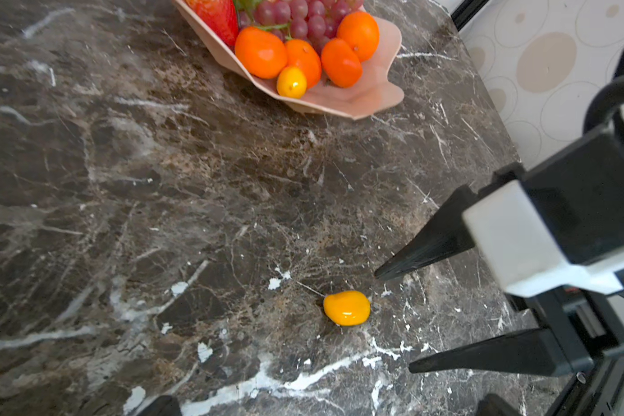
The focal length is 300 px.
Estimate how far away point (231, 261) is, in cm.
21.1
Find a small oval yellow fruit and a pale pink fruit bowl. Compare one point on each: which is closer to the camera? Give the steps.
Small oval yellow fruit: at (346, 307), depth: about 22.8 cm
Pale pink fruit bowl: at (373, 95), depth: about 29.8 cm
Depths: 22.8 < 29.8
Answer: small oval yellow fruit
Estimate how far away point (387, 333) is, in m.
0.266
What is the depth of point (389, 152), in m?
0.367
